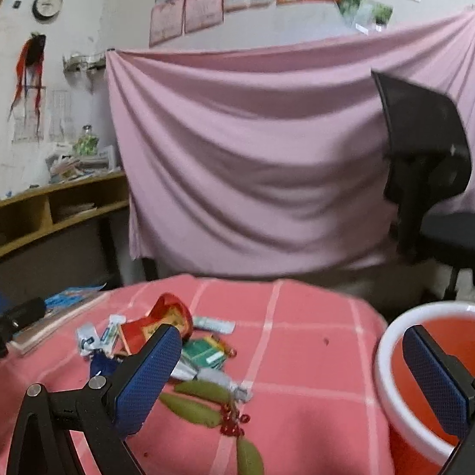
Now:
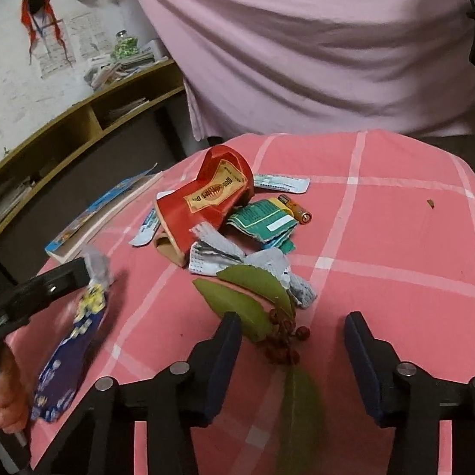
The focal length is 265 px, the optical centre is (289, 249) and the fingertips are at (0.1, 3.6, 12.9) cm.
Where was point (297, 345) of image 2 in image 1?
[242, 425]
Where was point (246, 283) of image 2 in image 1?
[198, 392]
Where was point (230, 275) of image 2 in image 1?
[185, 388]
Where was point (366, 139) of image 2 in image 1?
[280, 290]
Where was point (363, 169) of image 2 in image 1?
[276, 316]
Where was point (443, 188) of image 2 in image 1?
[337, 327]
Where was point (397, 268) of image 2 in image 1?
[298, 387]
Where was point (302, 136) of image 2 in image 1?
[230, 283]
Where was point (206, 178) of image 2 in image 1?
[158, 316]
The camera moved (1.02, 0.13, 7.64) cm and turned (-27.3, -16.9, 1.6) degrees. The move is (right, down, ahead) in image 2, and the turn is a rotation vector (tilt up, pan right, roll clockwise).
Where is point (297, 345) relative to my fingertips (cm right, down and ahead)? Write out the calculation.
Same point in image 1: (242, 425)
Lens distortion: too large to triangulate
Depth ≈ 12.2 cm
Right of the camera ≈ 0.4 cm
Down from the camera ≈ 4.6 cm
From the fingertips = (right, down, depth) - fingertips = (0.4, 4.6, 12.2) - (0.1, 3.6, 12.9) = (0.3, 1.0, -0.7) cm
Between the fingers? yes
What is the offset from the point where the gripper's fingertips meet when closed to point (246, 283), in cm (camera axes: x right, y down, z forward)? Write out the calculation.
Same point in image 1: (198, 392)
Lens distortion: too large to triangulate
Depth ≈ 13.9 cm
Right of the camera = (x - centre x) × depth / focal length = (246 - 289) × 13.9 / 265 = -2.3 cm
Down from the camera = (y - centre y) × depth / focal length = (283 - 249) × 13.9 / 265 = 1.8 cm
From the fingertips = (right, down, depth) - fingertips = (-2.3, 1.8, 13.9) - (0.1, 3.6, 12.9) = (-2.4, -1.8, 1.0) cm
Between the fingers? maybe
